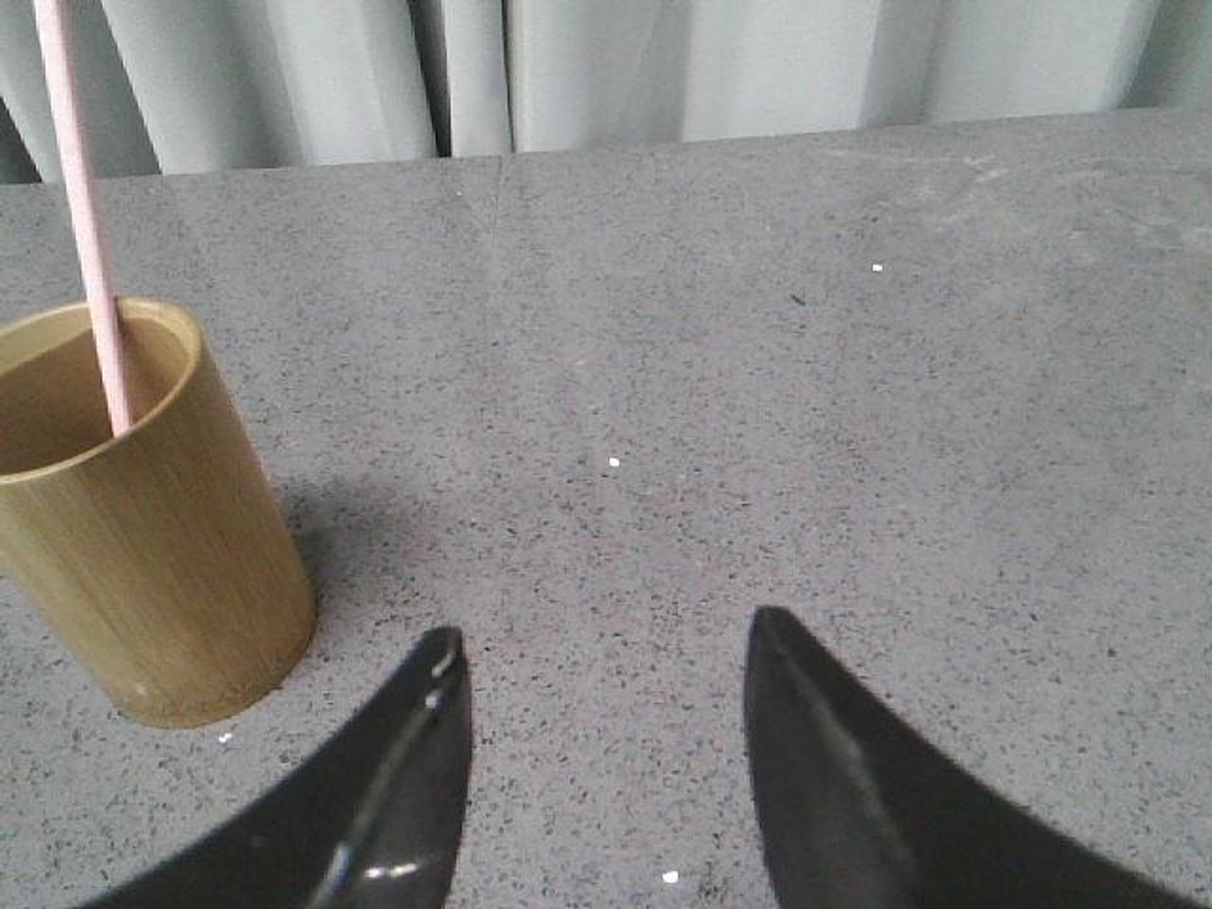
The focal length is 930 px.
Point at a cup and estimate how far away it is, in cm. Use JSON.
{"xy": [144, 538], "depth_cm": 26.6}
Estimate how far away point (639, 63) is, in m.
0.624
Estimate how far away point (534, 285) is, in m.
0.519
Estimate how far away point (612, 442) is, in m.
0.424
